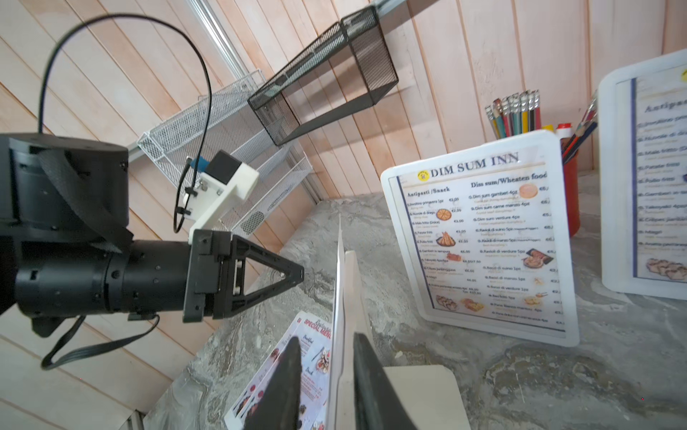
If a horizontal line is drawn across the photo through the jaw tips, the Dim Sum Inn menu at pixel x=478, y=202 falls above it.
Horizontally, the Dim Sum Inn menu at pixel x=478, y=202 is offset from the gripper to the right.
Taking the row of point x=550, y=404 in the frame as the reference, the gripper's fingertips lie above it.
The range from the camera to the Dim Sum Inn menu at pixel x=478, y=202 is 10.0 inches.
